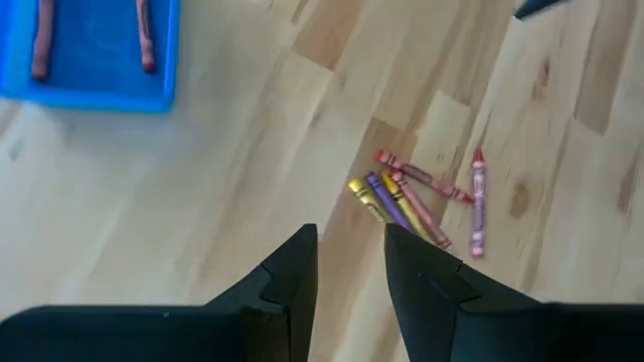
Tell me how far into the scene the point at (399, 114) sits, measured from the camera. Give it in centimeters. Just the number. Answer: 27.4
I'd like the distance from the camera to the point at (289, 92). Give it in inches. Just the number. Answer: 10.1
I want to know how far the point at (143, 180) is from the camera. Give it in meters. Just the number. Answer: 0.227
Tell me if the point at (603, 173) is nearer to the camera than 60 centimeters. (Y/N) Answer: Y.
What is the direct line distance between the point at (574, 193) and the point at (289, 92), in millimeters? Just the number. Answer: 276
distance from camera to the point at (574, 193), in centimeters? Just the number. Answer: 30.0
